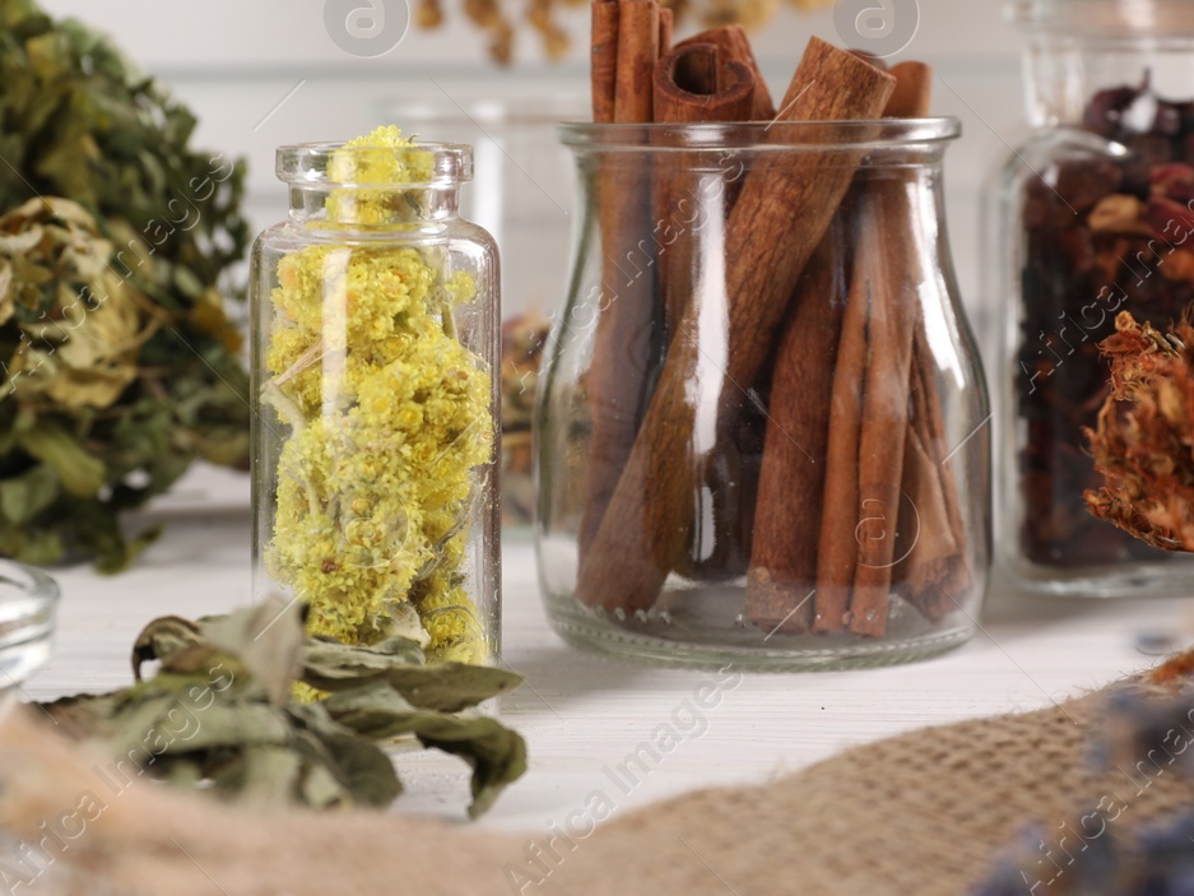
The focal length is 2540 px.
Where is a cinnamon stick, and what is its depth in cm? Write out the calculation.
Location: (882, 385)
Opposite edges: (862, 634), (906, 63)
Size in the image = sqrt((906 - 862)^2 + (634 - 63)^2) = 573 px
Real size: about 9.3 cm
Distance = focal length * real size / size in the image = 2540 * 9.3 / 573 = 41.2 cm
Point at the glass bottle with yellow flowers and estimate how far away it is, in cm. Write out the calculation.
Location: (380, 399)
Opposite edges: (363, 138), (396, 635)
Size in the image = sqrt((396 - 363)^2 + (635 - 138)^2) = 498 px
Real size: about 7.6 cm
Distance = focal length * real size / size in the image = 2540 * 7.6 / 498 = 38.8 cm
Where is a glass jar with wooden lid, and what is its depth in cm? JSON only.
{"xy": [1155, 171], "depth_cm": 44.1}
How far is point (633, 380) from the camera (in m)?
0.417
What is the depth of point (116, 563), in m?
0.482
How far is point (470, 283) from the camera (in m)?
0.398
